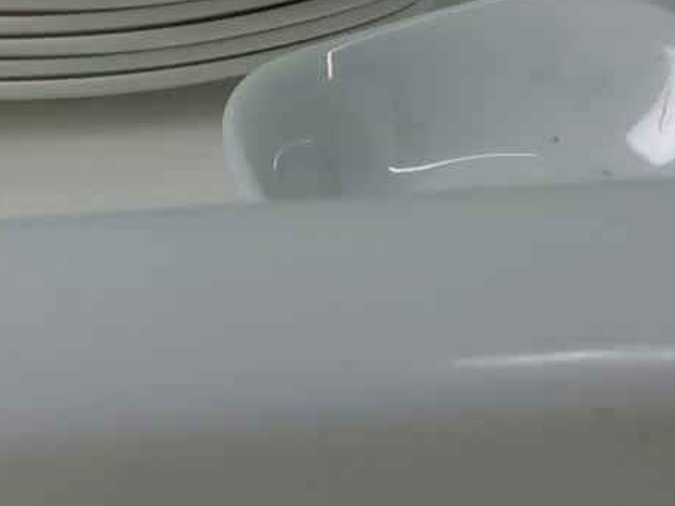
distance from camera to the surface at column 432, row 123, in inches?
11.6 inches
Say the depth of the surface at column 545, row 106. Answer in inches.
11.8 inches
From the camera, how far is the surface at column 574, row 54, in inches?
11.8 inches
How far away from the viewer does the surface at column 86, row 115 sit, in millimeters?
391 millimeters
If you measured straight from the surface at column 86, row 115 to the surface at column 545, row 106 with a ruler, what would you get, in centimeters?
15.2 centimeters
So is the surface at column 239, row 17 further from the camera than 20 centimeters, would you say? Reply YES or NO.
YES
